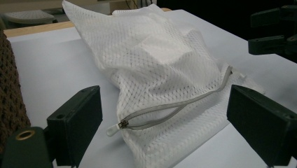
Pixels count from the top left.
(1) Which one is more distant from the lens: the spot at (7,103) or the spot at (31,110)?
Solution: the spot at (31,110)
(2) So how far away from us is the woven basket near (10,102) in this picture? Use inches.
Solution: 6.7 inches
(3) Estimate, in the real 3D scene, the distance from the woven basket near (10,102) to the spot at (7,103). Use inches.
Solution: 0.6 inches
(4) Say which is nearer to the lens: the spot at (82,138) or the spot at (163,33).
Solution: the spot at (82,138)
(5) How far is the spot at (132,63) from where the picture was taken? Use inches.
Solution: 8.2 inches
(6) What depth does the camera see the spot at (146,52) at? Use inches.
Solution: 8.3 inches
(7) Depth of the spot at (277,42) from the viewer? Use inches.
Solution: 8.2 inches
